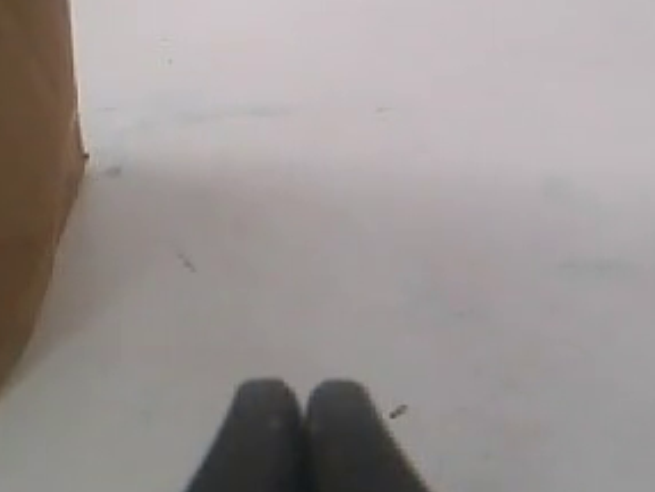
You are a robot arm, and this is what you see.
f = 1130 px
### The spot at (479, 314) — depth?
It's about 40.6 centimeters away.

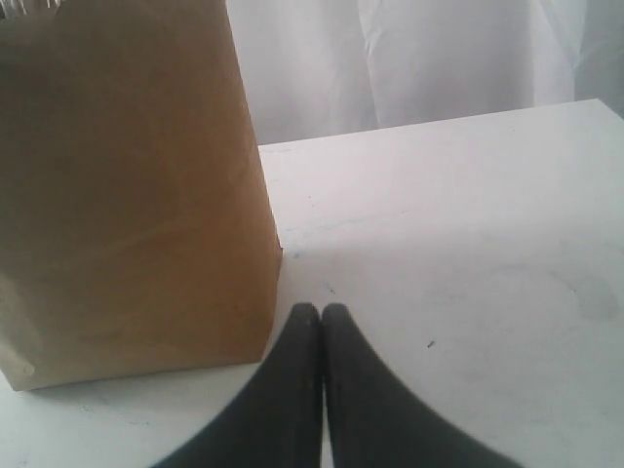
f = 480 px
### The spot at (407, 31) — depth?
It's about 73.1 centimeters away.

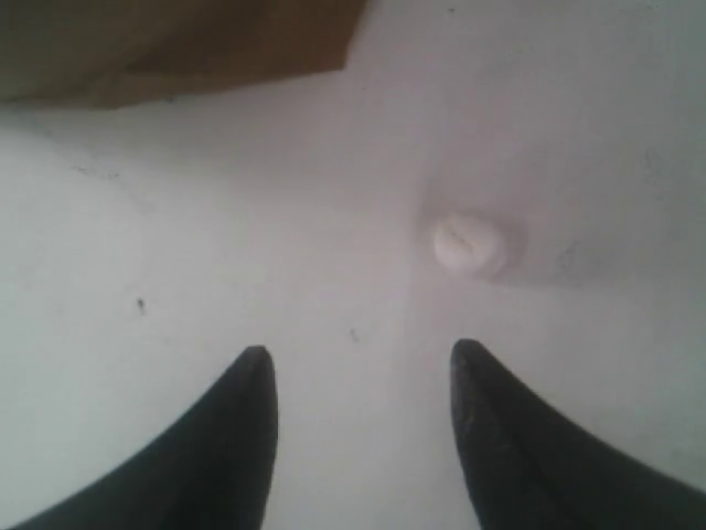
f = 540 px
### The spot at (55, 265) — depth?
It's about 19.0 centimeters away.

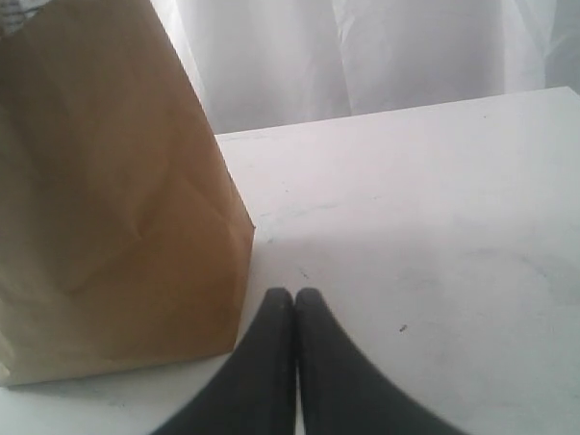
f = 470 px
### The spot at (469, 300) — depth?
It's about 36.5 centimeters away.

